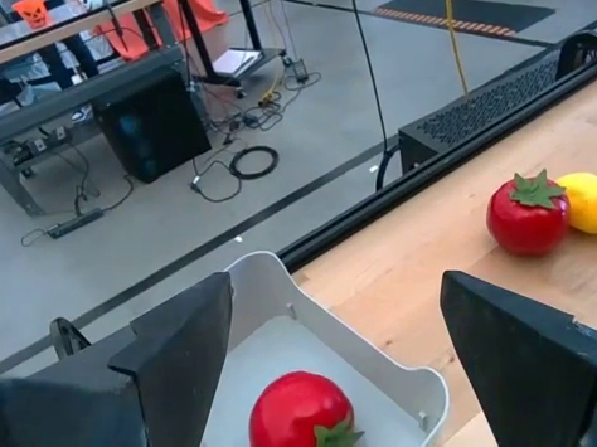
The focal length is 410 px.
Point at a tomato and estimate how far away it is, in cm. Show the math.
Position in the image: (529, 207)
Edge pixels: (500, 244), (558, 186)
Apparent size = √((558 − 500)² + (244 − 186)²) = 82 px
Physical size ≈ 6.7 cm
Depth = focal length × physical size ÷ apparent size = 410 × 6.7 ÷ 82 = 33.5 cm
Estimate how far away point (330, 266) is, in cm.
42.3
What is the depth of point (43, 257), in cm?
202.6
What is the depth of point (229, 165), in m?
2.257
